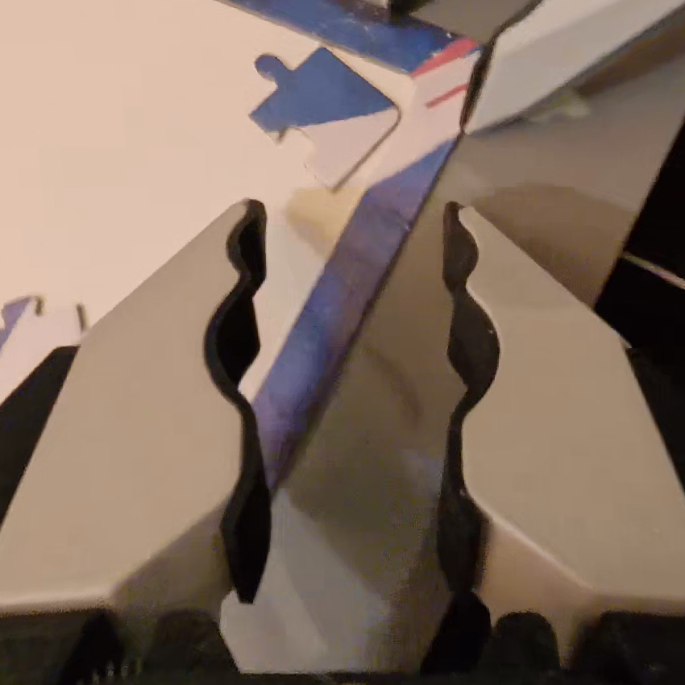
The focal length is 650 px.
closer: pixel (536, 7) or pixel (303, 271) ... pixel (536, 7)
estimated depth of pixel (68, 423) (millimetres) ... 84
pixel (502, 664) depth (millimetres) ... 60
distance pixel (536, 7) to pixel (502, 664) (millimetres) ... 115
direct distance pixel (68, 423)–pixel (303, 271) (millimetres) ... 81
